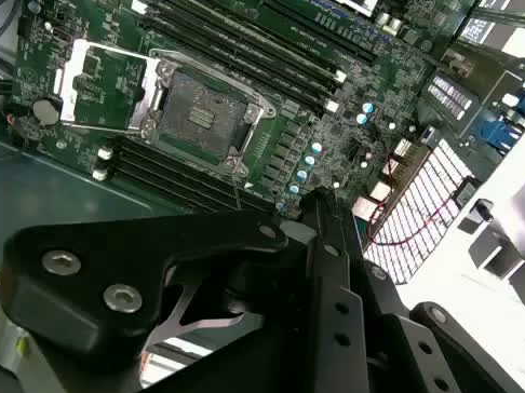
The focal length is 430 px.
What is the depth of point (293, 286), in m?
0.115
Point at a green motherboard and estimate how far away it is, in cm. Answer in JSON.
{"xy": [200, 99], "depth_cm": 33.0}
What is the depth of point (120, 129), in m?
0.345
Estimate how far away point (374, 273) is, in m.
0.131
